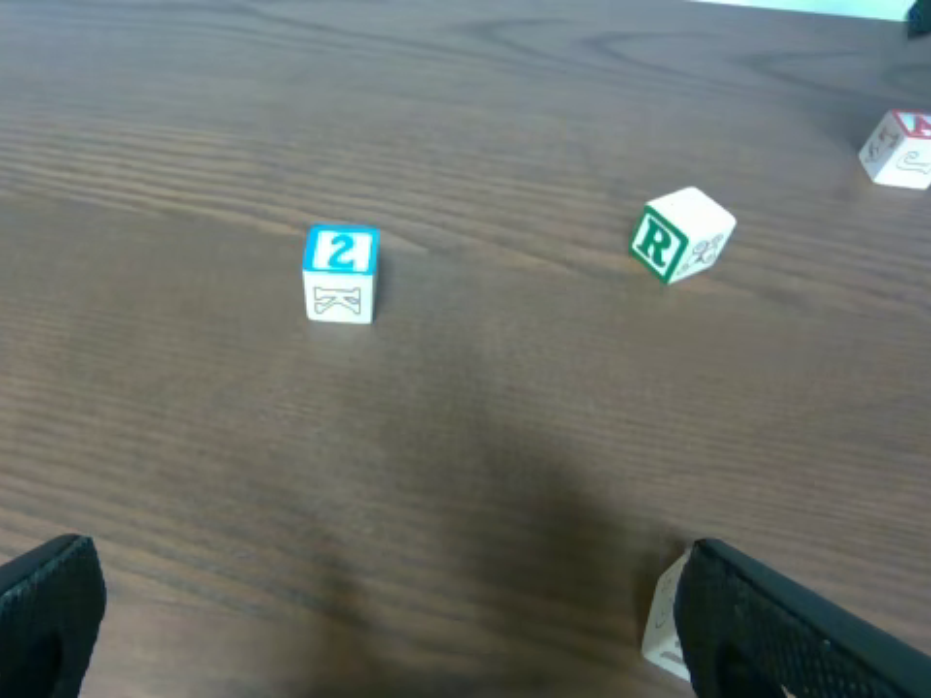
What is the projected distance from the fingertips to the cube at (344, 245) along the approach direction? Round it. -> around 19 cm
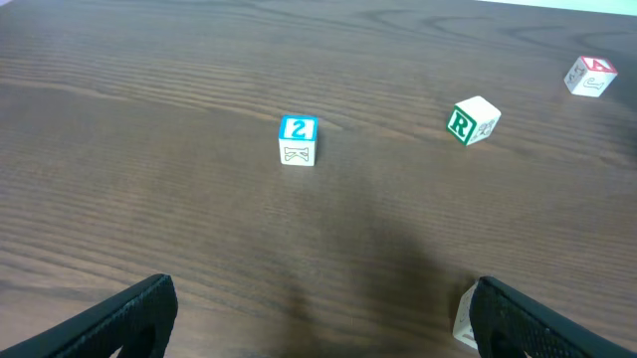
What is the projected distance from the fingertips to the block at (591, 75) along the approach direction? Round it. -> around 28 cm
